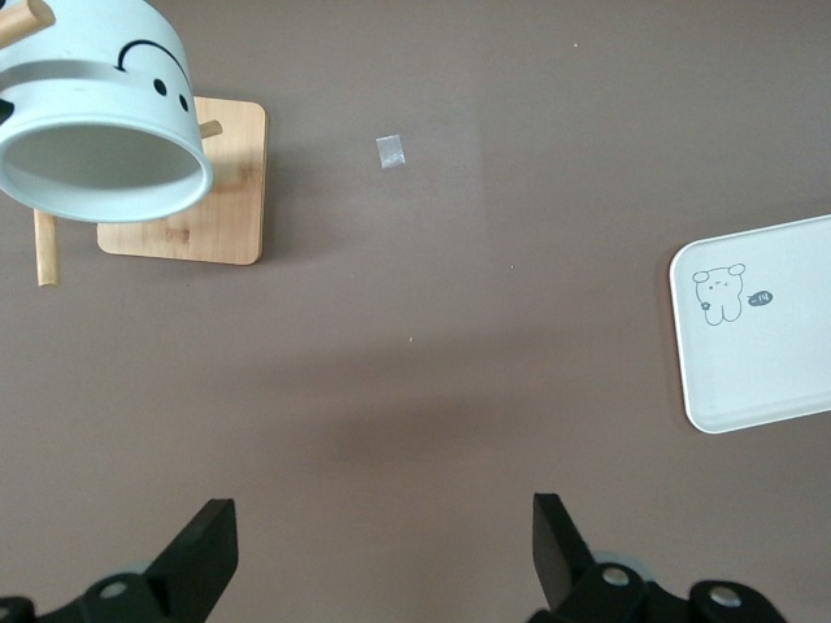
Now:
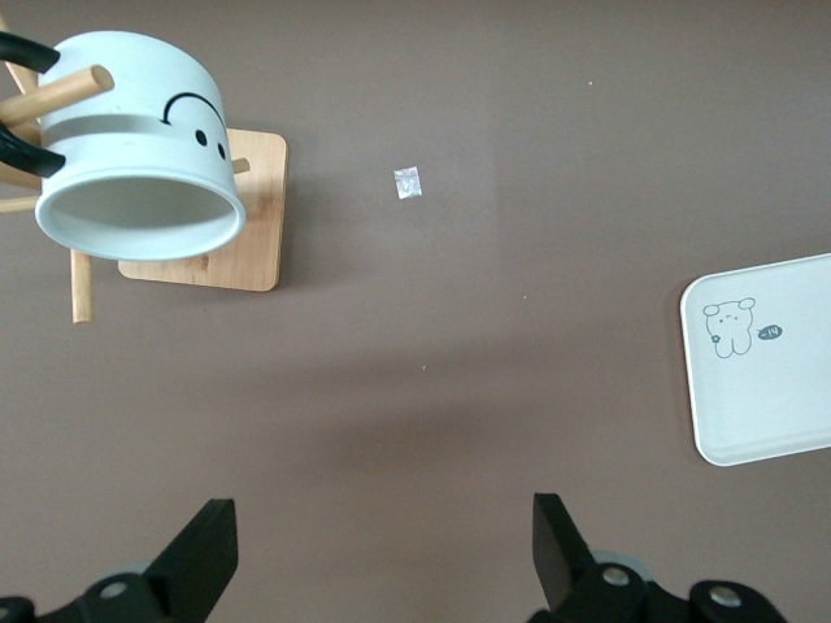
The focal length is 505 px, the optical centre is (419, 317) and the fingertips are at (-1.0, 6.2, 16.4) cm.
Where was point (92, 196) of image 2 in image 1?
[46, 148]
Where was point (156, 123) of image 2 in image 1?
[110, 70]
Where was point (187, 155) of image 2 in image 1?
[144, 103]
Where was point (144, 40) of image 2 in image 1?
out of view
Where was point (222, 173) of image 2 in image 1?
[184, 125]
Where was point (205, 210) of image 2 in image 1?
[171, 168]
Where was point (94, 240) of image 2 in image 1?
[56, 200]
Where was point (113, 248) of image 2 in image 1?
[77, 209]
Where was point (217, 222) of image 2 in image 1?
[185, 181]
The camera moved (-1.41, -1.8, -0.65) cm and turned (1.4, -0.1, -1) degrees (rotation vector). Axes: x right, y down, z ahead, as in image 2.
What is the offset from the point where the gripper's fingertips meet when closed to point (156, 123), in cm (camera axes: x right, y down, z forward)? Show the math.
Match in image 1: (110, 70)
Lens distortion: small
Without the rotation = (110, 70) rotated by (-1.4, 0.1, 1) degrees = (119, 80)
Parallax in y = 80 − 123 = -43 px
Pixels from centre = 80 − 317 = -237 px
Depth = (focal length × move down − pixels from centre × move ahead) / parallax = (505 × (-1.8) − (-237) × (-0.65)) / (-43) = (-909 − 154.05) / (-43) = -1063.05 / (-43) = 24.7 cm
Right of the camera ≈ -13.0 cm
Down from the camera ≈ -9.6 cm
Offset = (right, down, depth) − fingertips = (-13.0, -9.6, 24.7) − (-1.0, 6.2, 16.4) = (-12.0, -15.8, 8.3) cm
Between the fingers? no
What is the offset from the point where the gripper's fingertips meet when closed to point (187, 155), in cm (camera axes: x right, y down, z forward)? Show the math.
Match in image 1: (144, 103)
Lens distortion: small
Without the rotation = (144, 103) rotated by (-1.4, 0.1, 1) degrees = (152, 113)
Parallax in y = 113 − 155 = -42 px
Pixels from centre = 113 − 317 = -204 px
Depth = (focal length × move down − pixels from centre × move ahead) / parallax = (505 × (-1.8) − (-204) × (-0.65)) / (-42) = (-909 − 132.6) / (-42) = -1041.6 / (-42) = 24.8 cm
Right of the camera ≈ -11.5 cm
Down from the camera ≈ -8.1 cm
Offset = (right, down, depth) − fingertips = (-11.5, -8.1, 24.8) − (-1.0, 6.2, 16.4) = (-10.5, -14.3, 8.4) cm
Between the fingers? no
